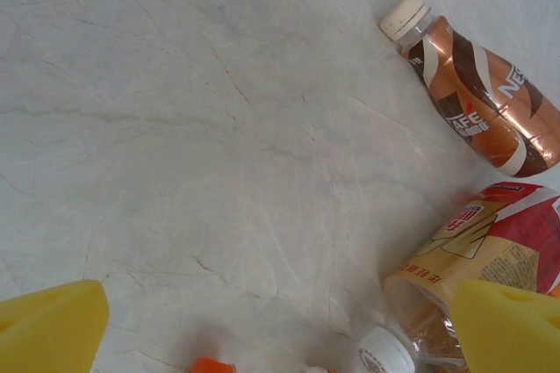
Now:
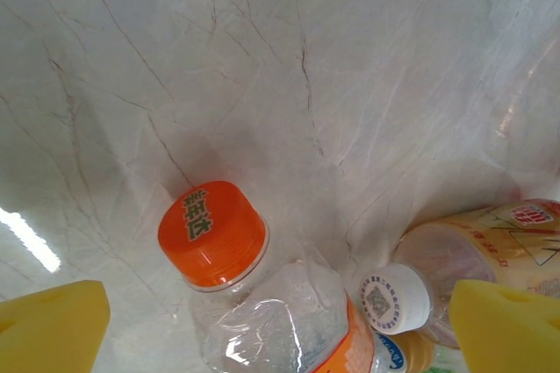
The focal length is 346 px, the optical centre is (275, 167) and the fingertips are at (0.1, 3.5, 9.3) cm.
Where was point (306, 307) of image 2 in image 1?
out of view
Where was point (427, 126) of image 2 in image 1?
[320, 229]
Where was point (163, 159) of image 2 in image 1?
[162, 367]
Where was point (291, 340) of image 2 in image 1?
out of view
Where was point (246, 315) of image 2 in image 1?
out of view
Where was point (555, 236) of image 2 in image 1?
[484, 222]
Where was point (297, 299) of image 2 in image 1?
out of view
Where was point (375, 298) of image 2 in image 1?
[372, 367]
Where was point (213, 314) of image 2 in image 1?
out of view
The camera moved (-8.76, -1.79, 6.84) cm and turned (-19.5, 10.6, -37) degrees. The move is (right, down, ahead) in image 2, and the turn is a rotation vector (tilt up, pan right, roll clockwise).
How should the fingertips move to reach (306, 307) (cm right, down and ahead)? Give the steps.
Same point in image 1: out of view, so can't triangulate
Depth by eye ≈ 11.9 cm
Right of the camera = (x - centre x) × depth / focal length = (306 - 275) × 11.9 / 346 = 1.1 cm
Down from the camera = (y - centre y) × depth / focal length = (307 - 167) × 11.9 / 346 = 4.8 cm
From the fingertips = (right, down, depth) - fingertips = (1.1, 4.8, 11.9) - (0.1, 3.5, 9.3) = (1.0, 1.3, 2.6) cm
Would closing now pinch that exact spot? no
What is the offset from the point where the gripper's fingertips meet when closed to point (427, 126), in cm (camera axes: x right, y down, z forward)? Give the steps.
Same point in image 1: (320, 229)
Lens distortion: small
With the camera's turn undone = (320, 229) rotated by (19.5, -10.6, 37) degrees = (250, 112)
Disparity in x = 250 - 427 = -177 px
Pixels from centre = 250 - 275 = -25 px
Depth = (focal length × move right - pixels from centre × move ahead) / disparity = (346 × (-8.76) - (-25) × 6.84) / (-177) = (-3030.96 - (-171)) / (-177) = -2859.96 / (-177) = 16.2 cm
Right of the camera = (x - centre x) × depth / focal length = (427 - 275) × 16.2 / 346 = 7.1 cm
Down from the camera = (y - centre y) × depth / focal length = (126 - 167) × 16.2 / 346 = -1.9 cm
From the fingertips = (right, down, depth) - fingertips = (7.1, -1.9, 16.2) - (0.1, 3.5, 9.3) = (7.0, -5.4, 6.9) cm
Would closing now pinch that exact spot? no
